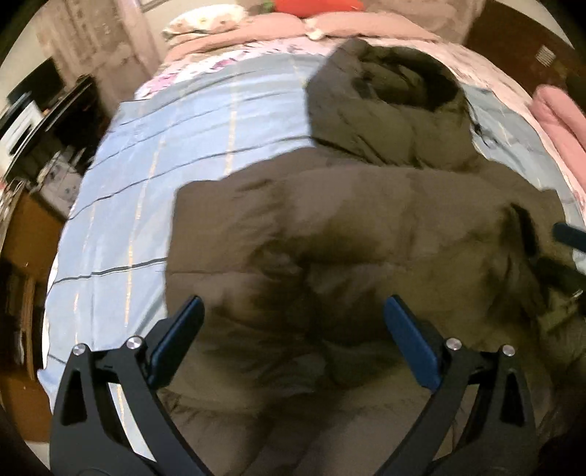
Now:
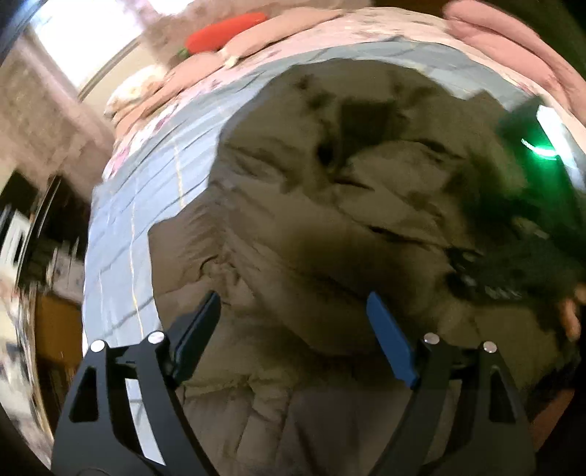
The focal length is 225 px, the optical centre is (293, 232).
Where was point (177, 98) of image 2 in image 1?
[247, 46]
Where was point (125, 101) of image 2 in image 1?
[190, 28]
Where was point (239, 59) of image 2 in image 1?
[325, 36]
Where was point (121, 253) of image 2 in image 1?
[130, 188]
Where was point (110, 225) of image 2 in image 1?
[127, 149]
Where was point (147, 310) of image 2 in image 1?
[144, 273]
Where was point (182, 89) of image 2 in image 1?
[254, 39]
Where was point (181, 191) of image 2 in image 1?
[230, 146]
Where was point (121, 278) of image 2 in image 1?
[121, 217]
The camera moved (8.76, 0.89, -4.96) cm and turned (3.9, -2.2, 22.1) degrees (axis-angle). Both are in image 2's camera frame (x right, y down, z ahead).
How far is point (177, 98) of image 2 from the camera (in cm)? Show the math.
Match in image 1: (247, 46)
Lens distortion: too large to triangulate
Estimated depth ≈ 75.2 cm
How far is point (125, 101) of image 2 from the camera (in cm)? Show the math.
Match in image 1: (190, 28)
Lens distortion: too large to triangulate
Estimated depth ≈ 70.1 cm
